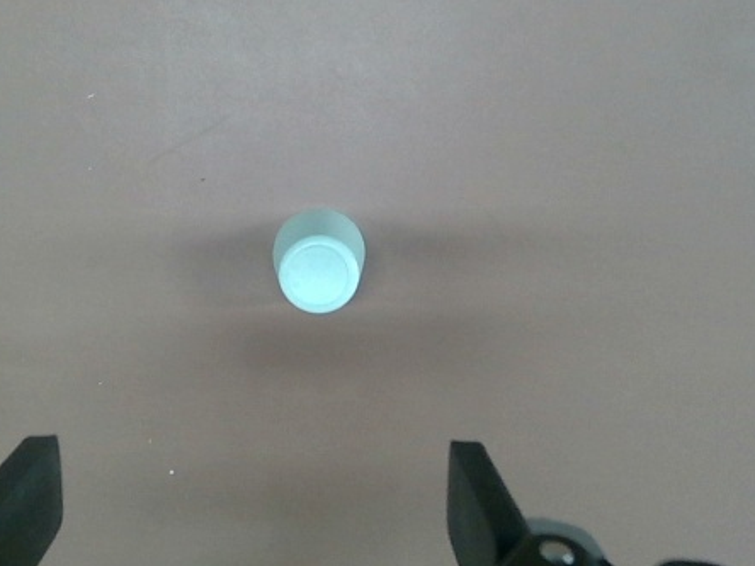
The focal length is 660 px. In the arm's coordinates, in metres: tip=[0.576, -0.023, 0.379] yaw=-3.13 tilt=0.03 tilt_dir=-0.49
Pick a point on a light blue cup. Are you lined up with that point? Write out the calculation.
Light blue cup: at (318, 243)
Spot straight below the gripper: (296, 259)
Offset right in the picture ≈ 0.016 m
Offset up in the picture ≈ 0.011 m
Picture right, in the arm's axes = (cos(yaw), sin(yaw)) = (cos(-3.13), sin(-3.13)) = (-1.000, -0.012)
Picture up, in the arm's axes = (-sin(yaw), cos(yaw)) = (0.012, -1.000)
Move = offset right * picture right + offset up * picture up = 0.016 * (-1.000, -0.012) + 0.011 * (0.012, -1.000) = (-0.016, -0.011) m
Goal = tip + move = (0.576, -0.023) + (-0.016, -0.011) = (0.560, -0.034) m
Distance to move = sqrt((-0.016)^2 + (-0.011)^2) = 0.019 m
Lined up (within 0.02 m)? 0.019 < 0.02, so yes
